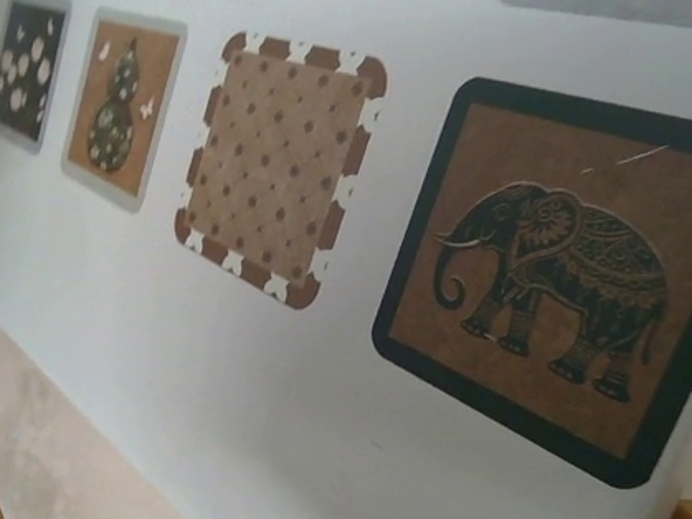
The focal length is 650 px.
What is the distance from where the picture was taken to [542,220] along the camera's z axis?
7.9cm

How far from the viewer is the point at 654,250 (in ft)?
0.234

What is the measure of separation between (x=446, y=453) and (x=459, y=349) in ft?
0.045

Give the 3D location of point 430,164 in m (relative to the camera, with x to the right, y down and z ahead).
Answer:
(0.011, -0.013, 0.089)

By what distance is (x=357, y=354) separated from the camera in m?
0.094

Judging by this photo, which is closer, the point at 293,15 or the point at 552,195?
the point at 552,195

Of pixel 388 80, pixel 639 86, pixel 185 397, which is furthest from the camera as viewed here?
pixel 185 397

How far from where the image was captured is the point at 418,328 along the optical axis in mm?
88

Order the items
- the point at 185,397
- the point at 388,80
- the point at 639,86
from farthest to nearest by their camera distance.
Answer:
1. the point at 185,397
2. the point at 388,80
3. the point at 639,86

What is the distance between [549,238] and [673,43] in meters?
0.024

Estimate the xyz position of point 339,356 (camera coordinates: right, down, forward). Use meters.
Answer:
(-0.001, 0.014, 0.096)

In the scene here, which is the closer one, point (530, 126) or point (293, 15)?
point (530, 126)

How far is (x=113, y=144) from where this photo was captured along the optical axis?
14.0cm

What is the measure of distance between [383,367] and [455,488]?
0.061ft

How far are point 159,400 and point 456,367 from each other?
2.53 inches

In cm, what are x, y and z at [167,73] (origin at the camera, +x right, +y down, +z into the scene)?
(-3.5, -3.7, 12.9)

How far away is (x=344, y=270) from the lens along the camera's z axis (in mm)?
96

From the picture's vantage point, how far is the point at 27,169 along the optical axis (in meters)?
0.167

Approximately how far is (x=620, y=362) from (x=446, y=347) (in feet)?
0.070

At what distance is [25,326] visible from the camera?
160 millimetres

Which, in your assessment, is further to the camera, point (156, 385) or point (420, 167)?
point (156, 385)

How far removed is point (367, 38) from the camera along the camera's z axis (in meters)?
0.097
